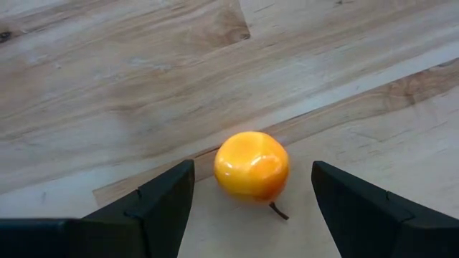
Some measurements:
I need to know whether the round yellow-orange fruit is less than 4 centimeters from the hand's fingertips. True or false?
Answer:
true
